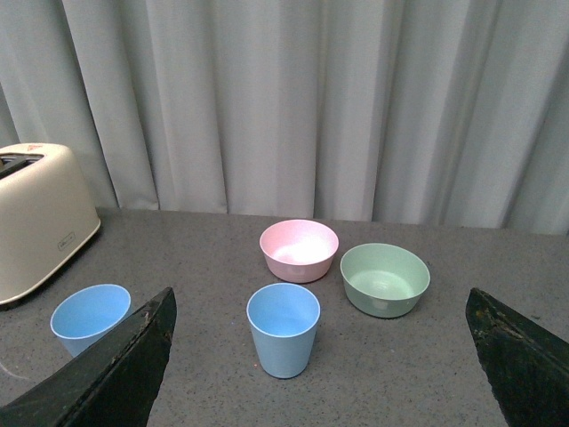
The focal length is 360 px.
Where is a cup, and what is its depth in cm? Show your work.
Position in the image: (283, 310)
Edge pixels: (277, 283), (298, 373)
Apparent span = √((298 - 277)² + (373 - 283)²) = 92 px
Actual span ≈ 9.9 cm
Depth = focal length × actual span / apparent span = 360 × 9.9 / 92 = 38.7 cm
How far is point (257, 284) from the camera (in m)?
0.521
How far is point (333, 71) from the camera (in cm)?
57.0
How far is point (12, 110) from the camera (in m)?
0.610
